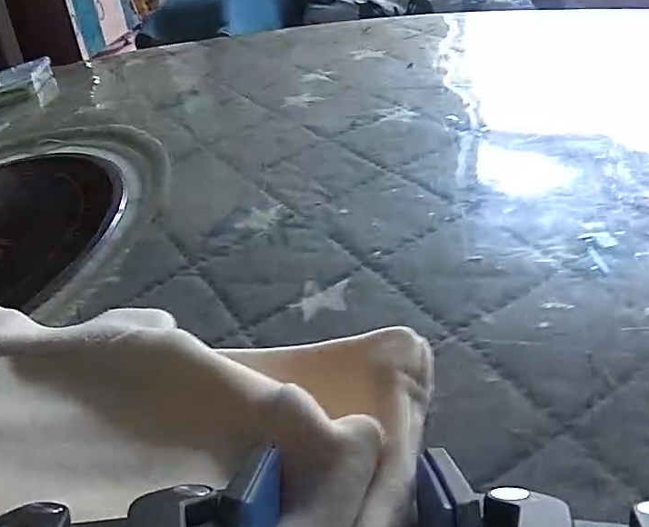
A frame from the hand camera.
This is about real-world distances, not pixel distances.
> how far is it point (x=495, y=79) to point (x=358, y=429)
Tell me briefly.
Just about 31.4cm.
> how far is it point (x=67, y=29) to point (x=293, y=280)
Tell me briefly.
Just about 280.7cm.
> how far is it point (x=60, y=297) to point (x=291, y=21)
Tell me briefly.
Just about 165.3cm.
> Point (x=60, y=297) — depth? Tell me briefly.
28.9cm.
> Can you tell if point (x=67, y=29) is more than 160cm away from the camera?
yes
